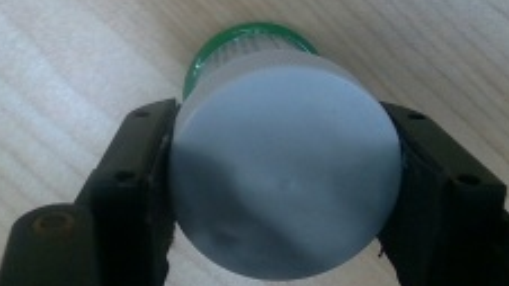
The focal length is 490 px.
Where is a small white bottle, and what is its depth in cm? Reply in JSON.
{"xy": [287, 152], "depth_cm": 7.9}
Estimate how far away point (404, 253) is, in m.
0.082
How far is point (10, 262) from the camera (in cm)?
6.1
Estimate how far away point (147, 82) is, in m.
0.135
